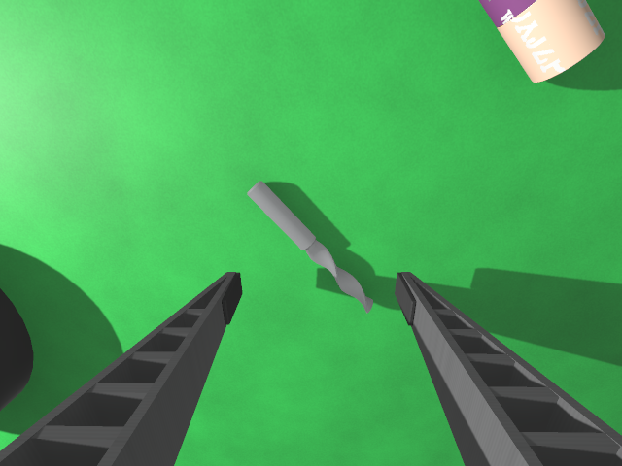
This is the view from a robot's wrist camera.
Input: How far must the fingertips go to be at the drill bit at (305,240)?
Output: about 17 millimeters
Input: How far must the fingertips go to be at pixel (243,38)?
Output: about 89 millimeters
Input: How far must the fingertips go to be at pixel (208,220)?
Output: about 52 millimeters
